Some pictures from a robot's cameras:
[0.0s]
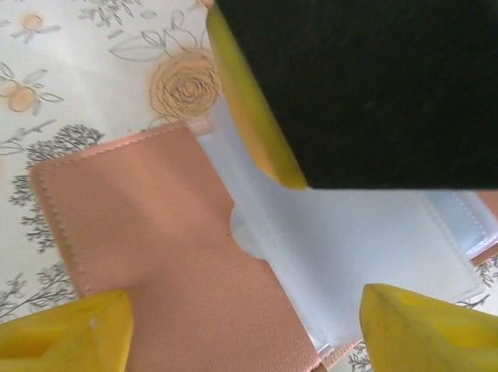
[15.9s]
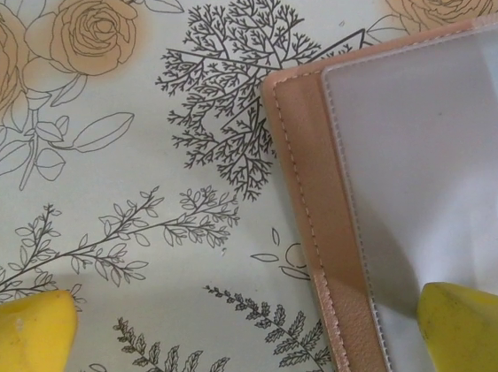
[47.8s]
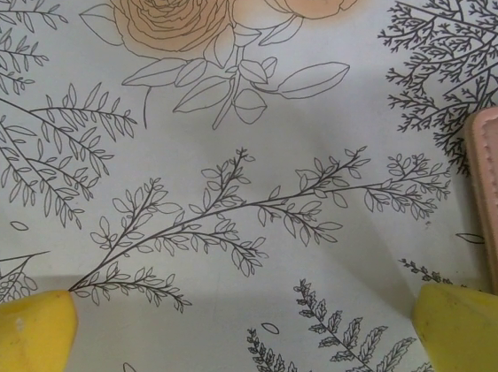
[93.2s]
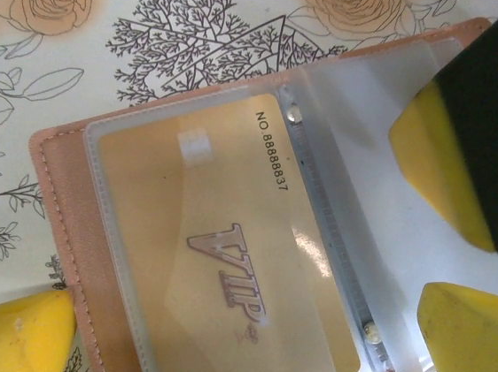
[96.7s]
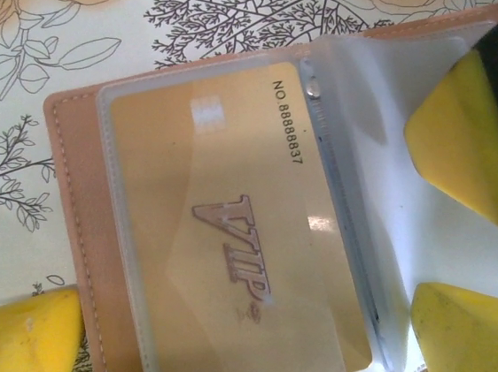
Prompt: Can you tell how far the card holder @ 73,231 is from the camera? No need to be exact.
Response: 10 centimetres.

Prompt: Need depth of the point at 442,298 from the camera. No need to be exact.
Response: 8 centimetres.

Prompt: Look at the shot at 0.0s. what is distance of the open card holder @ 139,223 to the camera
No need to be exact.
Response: 11 centimetres.

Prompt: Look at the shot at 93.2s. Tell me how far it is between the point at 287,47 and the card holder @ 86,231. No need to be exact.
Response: 9 centimetres.

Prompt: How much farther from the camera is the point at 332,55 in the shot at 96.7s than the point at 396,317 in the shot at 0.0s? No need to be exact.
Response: 3 centimetres.

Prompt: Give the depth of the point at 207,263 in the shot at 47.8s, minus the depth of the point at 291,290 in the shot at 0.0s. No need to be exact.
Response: -2 centimetres.

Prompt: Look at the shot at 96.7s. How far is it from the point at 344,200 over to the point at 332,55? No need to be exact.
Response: 4 centimetres.

